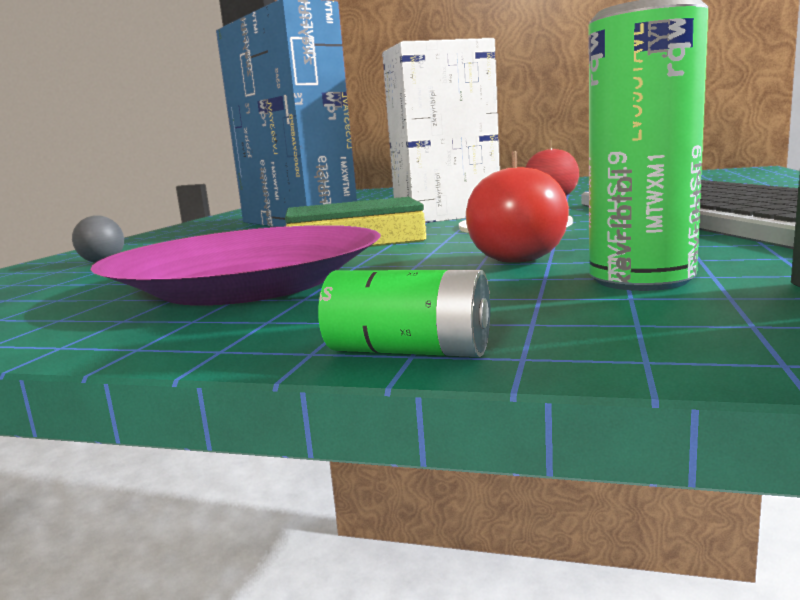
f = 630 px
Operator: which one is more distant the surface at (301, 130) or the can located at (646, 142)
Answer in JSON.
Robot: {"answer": "surface at (301, 130)"}
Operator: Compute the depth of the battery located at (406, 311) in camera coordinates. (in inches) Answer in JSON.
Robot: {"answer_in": 9.1}
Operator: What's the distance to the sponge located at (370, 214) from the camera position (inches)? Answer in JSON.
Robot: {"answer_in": 19.5}
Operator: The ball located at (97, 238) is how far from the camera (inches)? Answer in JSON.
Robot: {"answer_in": 20.1}
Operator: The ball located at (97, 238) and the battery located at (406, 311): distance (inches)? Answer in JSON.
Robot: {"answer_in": 14.9}
